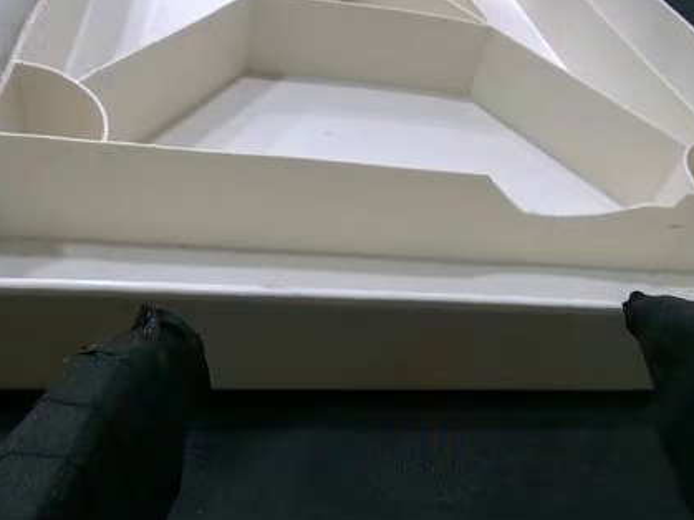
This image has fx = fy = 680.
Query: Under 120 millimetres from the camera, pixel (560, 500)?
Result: no
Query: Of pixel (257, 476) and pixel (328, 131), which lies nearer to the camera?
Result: pixel (257, 476)
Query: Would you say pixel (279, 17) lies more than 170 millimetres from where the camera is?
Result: yes
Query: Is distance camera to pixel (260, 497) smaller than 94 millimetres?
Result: no
